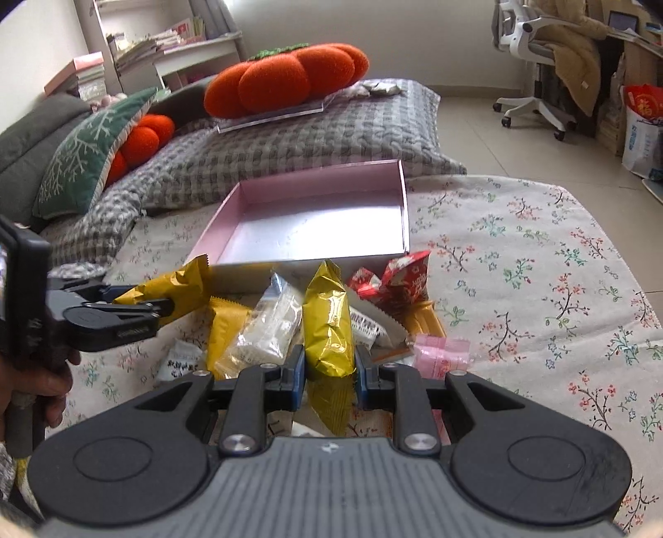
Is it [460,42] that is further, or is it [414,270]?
[460,42]

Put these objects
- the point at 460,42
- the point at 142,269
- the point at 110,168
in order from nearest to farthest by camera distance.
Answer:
the point at 142,269 → the point at 110,168 → the point at 460,42

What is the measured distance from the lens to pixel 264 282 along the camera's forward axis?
33.1 cm

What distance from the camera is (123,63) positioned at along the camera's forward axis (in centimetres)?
98.9

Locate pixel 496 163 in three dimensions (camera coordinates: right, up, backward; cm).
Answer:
(71.5, 50.3, -110.4)

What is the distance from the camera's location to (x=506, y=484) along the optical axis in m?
0.039

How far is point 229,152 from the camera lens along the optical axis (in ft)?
1.688

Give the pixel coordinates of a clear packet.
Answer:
(269, 326)

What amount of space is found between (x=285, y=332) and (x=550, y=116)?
1.883 m

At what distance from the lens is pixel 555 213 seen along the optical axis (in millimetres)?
343

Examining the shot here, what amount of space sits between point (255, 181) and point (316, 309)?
0.385 m

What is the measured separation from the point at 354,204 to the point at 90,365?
43.7cm

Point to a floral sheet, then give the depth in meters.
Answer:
(538, 269), 0.285 meters

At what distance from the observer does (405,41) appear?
1639 millimetres

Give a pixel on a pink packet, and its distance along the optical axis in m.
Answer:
(441, 352), 0.197 m

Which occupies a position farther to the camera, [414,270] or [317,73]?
[317,73]

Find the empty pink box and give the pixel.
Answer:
[314, 223]

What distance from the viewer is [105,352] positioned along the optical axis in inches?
12.89

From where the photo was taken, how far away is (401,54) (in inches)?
67.87

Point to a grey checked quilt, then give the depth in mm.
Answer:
(289, 137), 492 mm

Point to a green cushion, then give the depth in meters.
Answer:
[83,152], 0.520 meters

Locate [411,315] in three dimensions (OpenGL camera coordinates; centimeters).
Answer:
(7.4, -3.0, -26.9)

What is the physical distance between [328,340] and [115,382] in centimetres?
31.9
